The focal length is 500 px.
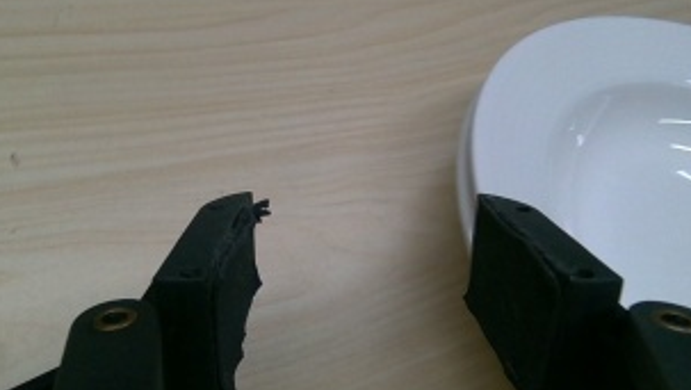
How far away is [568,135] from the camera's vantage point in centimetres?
17.7

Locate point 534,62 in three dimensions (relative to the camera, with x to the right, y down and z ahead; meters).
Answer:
(0.066, -0.046, 0.178)

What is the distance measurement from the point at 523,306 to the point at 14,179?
0.162 m

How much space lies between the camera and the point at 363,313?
0.157 m

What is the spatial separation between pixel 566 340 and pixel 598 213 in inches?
5.02

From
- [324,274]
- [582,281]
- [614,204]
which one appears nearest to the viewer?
[582,281]

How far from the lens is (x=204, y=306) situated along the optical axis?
0.071 meters

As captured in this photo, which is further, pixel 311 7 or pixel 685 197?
pixel 311 7

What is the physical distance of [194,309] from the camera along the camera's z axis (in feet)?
0.235

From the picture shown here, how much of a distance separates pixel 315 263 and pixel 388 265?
25mm

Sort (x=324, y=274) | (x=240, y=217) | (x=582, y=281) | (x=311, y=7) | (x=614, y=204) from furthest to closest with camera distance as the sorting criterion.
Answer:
(x=311, y=7), (x=614, y=204), (x=324, y=274), (x=240, y=217), (x=582, y=281)

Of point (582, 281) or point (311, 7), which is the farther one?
point (311, 7)

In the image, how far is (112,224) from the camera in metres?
0.158

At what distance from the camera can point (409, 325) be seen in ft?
0.518

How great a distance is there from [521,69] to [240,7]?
13.6 centimetres

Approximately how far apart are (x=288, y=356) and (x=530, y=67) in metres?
0.127

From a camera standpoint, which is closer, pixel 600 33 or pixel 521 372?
pixel 521 372

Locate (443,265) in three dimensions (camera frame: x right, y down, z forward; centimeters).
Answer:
(3.4, 2.5, 17.4)

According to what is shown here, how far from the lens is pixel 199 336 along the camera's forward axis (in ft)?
0.237

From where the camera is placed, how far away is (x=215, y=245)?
0.264 feet

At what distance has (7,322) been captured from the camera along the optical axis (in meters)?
0.133

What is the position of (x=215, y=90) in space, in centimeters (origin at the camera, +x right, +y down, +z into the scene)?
(-5.4, -4.3, 20.3)

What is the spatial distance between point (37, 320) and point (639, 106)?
0.739 ft
